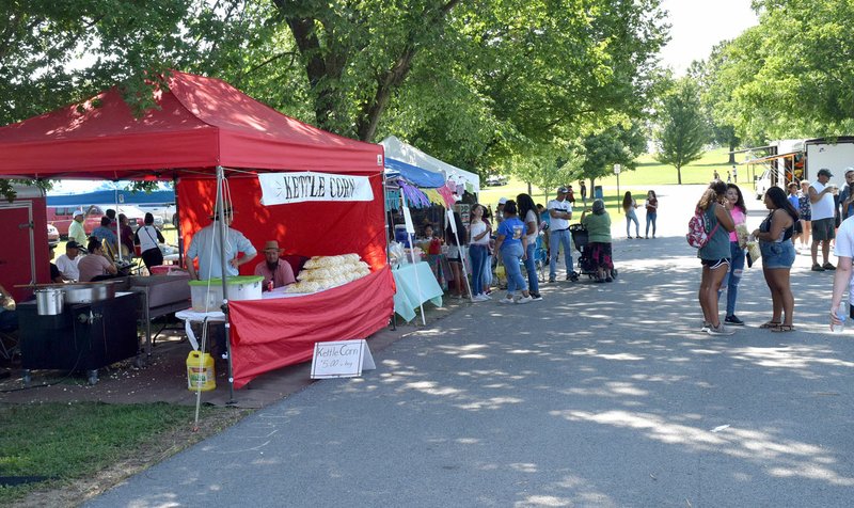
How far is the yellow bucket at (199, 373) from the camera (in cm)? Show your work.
Endpoints: (200, 350), (200, 391)
Real size: about 39.7 cm
Size in the image = 391 - 350 = 41 px
Focal length: about 850 px
Distance = focal length * real size / size in the image = 850 * 39.7 / 41 = 823.0 cm
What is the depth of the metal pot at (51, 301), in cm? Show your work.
Endpoints: (35, 301), (64, 301)
Real size: about 29.3 cm
Size in the image = 64 - 35 = 29 px
Distance = focal length * real size / size in the image = 850 * 29.3 / 29 = 858.8 cm
